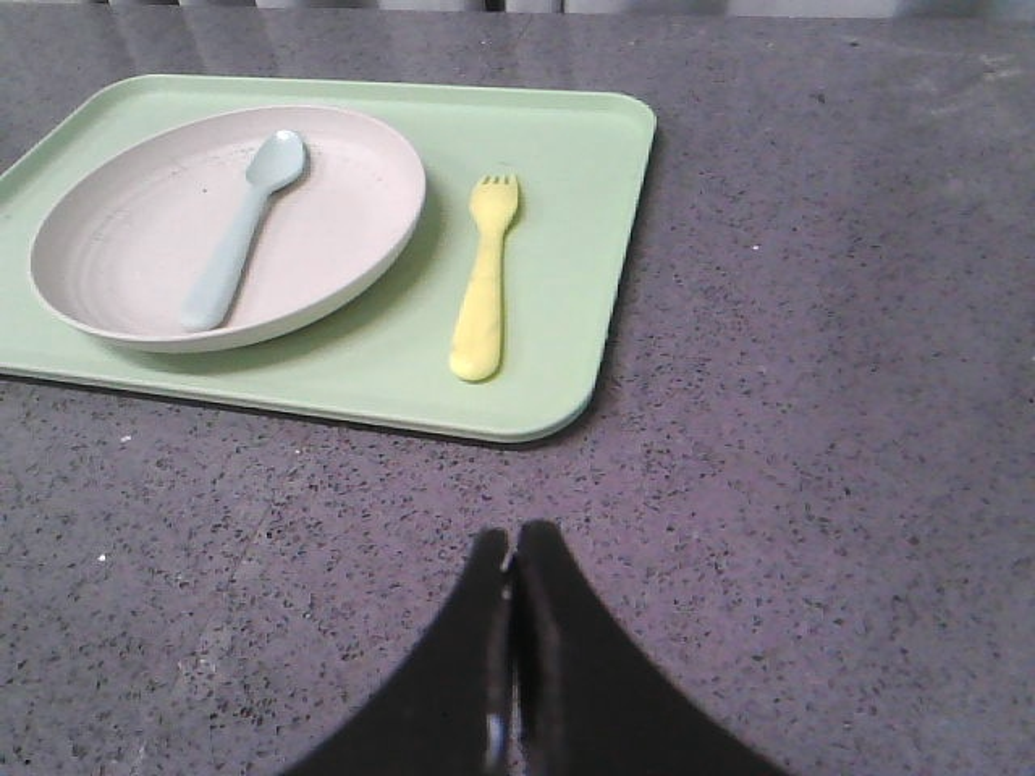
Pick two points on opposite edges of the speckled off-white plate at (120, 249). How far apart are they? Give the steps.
Actual size ≈ 19.1 cm
Opposite edges: (37, 295), (421, 167)
Size in pixels = √((421 - 37)² + (295 - 167)²) = 405 px
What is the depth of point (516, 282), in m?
0.390
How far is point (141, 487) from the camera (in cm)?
32.5
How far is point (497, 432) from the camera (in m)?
0.311
